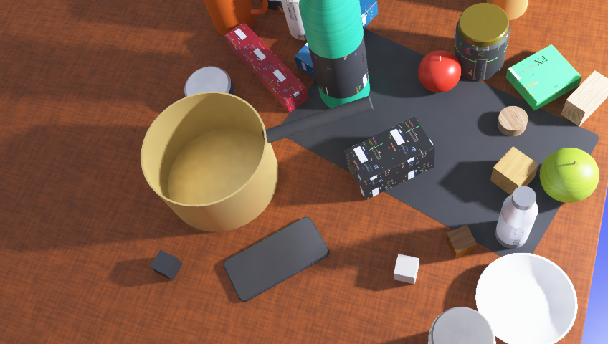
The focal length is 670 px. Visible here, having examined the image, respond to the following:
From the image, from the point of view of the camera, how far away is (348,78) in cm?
107.5

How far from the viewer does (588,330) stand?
5.981 ft

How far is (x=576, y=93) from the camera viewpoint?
1.057m

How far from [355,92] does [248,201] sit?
0.849 feet

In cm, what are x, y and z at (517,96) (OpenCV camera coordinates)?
(35.5, -12.6, 112.3)

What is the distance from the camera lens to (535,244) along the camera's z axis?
39.75 inches

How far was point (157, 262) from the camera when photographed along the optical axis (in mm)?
1058

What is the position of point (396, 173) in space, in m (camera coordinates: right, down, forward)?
(0.144, 0.002, 1.046)

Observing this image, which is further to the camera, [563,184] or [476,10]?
[476,10]

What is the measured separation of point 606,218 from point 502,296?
1.131 metres

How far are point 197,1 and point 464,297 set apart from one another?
75.9cm

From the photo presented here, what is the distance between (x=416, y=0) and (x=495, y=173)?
390 mm

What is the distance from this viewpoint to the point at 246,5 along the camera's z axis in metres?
1.223

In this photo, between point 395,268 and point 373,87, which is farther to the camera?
point 373,87

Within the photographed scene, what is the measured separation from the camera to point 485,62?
1092 millimetres

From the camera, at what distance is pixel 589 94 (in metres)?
1.053

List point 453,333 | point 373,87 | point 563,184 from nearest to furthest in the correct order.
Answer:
point 453,333
point 563,184
point 373,87

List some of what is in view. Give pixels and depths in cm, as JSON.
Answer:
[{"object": "pot", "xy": [221, 157], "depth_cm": 115.5}, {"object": "block", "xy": [586, 98], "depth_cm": 105.1}, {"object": "phone", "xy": [275, 259], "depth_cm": 105.5}]
